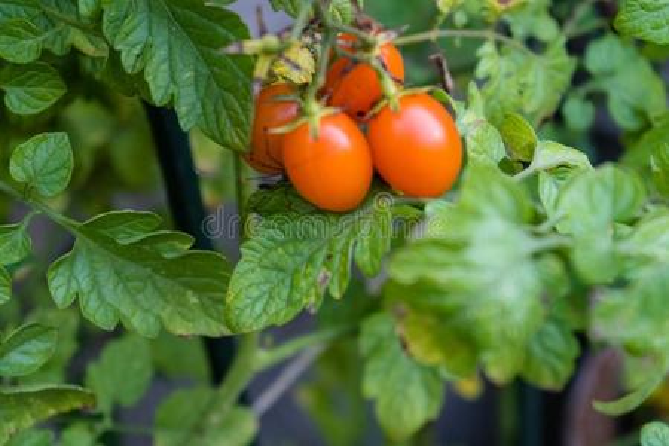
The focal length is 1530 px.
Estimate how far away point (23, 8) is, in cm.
60.4
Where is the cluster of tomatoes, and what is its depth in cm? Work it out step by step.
Pixel: (350, 147)
Edge pixels: (253, 131), (460, 140)
Size in the image = sqrt((460 - 253)^2 + (140 - 131)^2) = 207 px
True size: about 7.5 cm
Distance from the camera = focal length * true size / size in the image = 1530 * 7.5 / 207 = 55.4 cm
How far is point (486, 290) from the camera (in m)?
0.449
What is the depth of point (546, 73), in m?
0.734
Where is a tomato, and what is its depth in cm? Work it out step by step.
Pixel: (417, 146)
Edge pixels: (400, 98), (439, 195)
Size in the image = sqrt((439 - 400)^2 + (195 - 98)^2) = 105 px
True size: about 3.7 cm
Distance from the camera = focal length * true size / size in the image = 1530 * 3.7 / 105 = 53.9 cm
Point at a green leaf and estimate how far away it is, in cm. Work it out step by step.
Pixel: (482, 269)
Edge pixels: (470, 168), (500, 381)
Size in the image = sqrt((500 - 470)^2 + (381 - 168)^2) = 215 px
True size: about 6.4 cm
Distance from the camera = focal length * true size / size in the image = 1530 * 6.4 / 215 = 45.5 cm
